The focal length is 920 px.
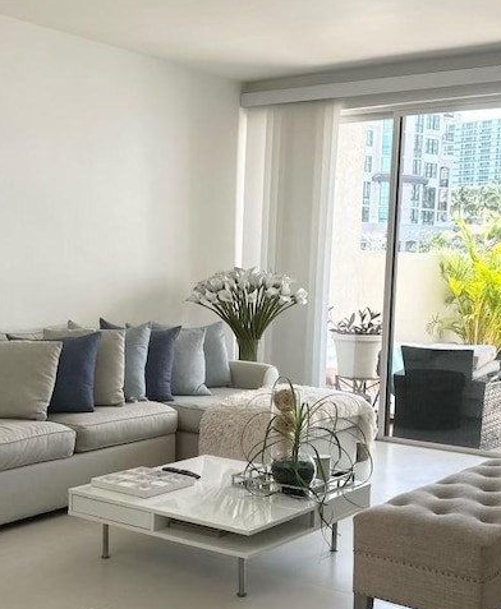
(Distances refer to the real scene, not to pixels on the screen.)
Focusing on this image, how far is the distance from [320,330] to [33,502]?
305 centimetres

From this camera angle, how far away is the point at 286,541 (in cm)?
344

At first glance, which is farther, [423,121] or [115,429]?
[423,121]

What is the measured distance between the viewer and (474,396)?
20.0 ft

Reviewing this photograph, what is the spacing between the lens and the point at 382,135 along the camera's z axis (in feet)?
21.6

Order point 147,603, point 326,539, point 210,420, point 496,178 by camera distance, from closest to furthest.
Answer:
point 147,603, point 326,539, point 210,420, point 496,178

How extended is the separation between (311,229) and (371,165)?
2.01 feet

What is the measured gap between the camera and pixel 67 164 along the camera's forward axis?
5.58m

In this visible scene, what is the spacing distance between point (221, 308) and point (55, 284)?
1200 millimetres

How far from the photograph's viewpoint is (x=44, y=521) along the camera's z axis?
429cm

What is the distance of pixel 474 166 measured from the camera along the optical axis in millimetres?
6113

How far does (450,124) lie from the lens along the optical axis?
20.4ft

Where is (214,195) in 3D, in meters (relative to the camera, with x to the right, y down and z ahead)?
(-0.27, -0.79, 6.78)

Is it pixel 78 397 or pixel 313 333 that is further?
pixel 313 333

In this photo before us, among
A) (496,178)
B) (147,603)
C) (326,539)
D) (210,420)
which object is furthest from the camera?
(496,178)

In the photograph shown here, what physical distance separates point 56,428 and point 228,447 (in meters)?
0.98

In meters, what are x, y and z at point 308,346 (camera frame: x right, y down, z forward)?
(0.43, 0.31, 6.73)

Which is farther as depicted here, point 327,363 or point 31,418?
point 327,363

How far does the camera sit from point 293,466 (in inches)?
143

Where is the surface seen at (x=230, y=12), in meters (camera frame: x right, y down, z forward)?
(-0.11, -1.52, 4.92)

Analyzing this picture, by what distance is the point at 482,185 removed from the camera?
609cm

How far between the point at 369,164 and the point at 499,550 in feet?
14.0

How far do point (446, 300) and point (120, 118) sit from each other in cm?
246
